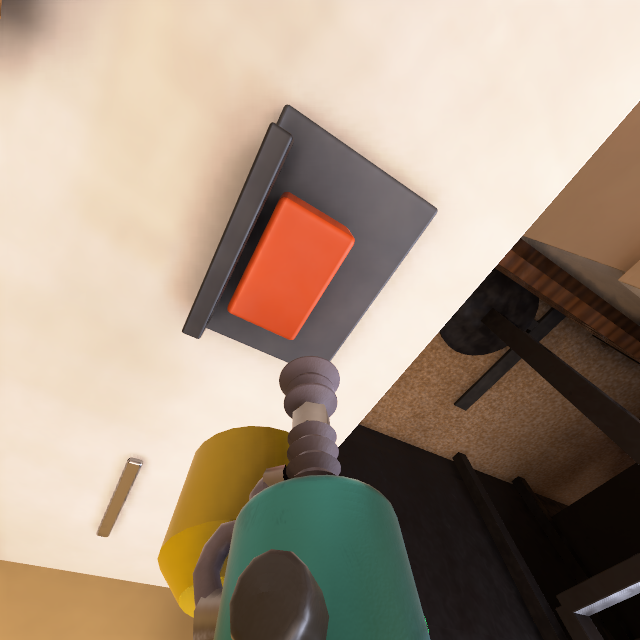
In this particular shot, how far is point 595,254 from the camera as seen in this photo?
538mm

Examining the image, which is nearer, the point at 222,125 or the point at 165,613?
the point at 222,125

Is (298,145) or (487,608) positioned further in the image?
(487,608)

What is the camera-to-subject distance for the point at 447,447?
4.788 ft

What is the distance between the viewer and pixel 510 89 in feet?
0.67

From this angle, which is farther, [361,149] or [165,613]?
[165,613]

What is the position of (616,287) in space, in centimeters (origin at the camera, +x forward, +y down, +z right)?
(61.9, -6.8, 61.7)

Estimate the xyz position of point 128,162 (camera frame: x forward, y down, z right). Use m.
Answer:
(0.213, -0.113, -0.137)

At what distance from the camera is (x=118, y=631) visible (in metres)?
0.78

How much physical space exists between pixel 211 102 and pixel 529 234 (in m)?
0.75

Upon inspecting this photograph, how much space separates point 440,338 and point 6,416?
1.15 meters

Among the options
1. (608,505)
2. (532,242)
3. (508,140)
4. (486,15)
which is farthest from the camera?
(608,505)

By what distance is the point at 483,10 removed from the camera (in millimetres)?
185

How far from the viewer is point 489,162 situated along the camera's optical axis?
0.23 metres

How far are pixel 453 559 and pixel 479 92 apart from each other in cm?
131.7

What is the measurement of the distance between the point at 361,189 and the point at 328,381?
15.6 cm

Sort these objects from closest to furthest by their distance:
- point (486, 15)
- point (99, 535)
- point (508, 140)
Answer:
point (486, 15) → point (508, 140) → point (99, 535)

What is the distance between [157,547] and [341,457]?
0.77m

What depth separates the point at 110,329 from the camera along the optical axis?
10.83 inches

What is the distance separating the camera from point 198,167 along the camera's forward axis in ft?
0.71

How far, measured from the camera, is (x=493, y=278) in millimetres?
1012

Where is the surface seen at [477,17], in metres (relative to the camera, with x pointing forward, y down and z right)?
(0.186, -0.189, 0.098)

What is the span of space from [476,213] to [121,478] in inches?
18.91
